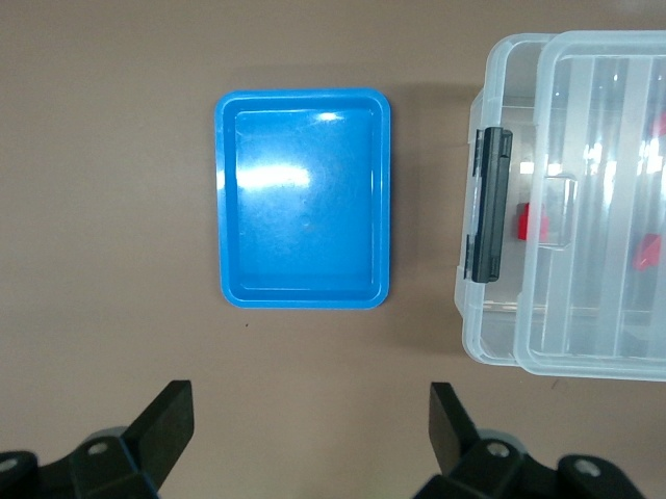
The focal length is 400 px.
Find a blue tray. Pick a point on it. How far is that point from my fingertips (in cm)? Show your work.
Where the fingertips would meet: at (311, 406), depth ≈ 16.4 cm
Blue tray: at (304, 179), depth ≈ 63.7 cm
Forward = object depth − fingertip depth = 63.7 − 16.4 = 47.3 cm
Right of the fingertips ≈ -4.0 cm
Down from the fingertips ≈ -18.0 cm
Distance = √(forward² + right² + down²) = √(47.3² + (-4.0)² + (-18.0)²) = 50.8 cm
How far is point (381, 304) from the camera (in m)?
0.66
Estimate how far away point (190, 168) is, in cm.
64.3
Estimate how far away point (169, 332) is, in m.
0.68
